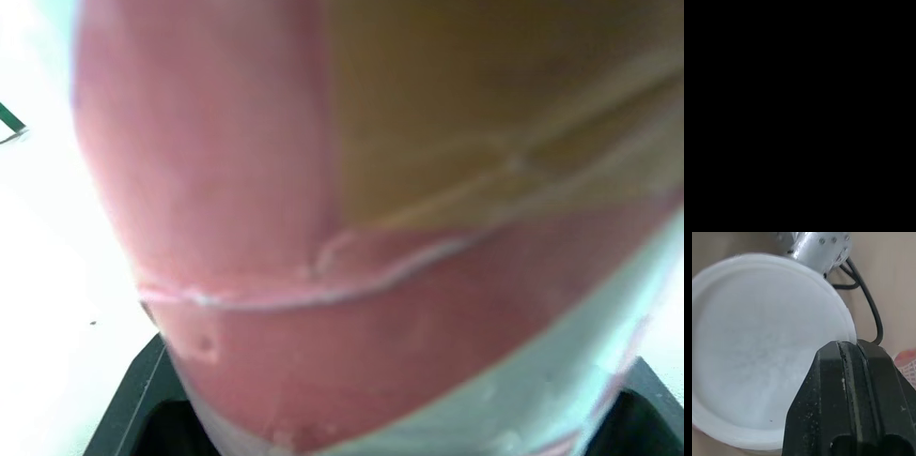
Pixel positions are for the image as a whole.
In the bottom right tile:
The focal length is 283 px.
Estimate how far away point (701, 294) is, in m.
0.100
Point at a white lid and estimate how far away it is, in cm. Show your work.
Position in the image: (752, 344)
Opposite edges: (693, 423), (803, 265)
Span in the image = sqrt((803 - 693)**2 + (423 - 265)**2) = 193 px
Real span ~ 6.7 cm
Distance = focal length * real span / span in the image = 283 * 6.7 / 193 = 9.8 cm
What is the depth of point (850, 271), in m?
0.328
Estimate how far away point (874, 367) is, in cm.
7.1
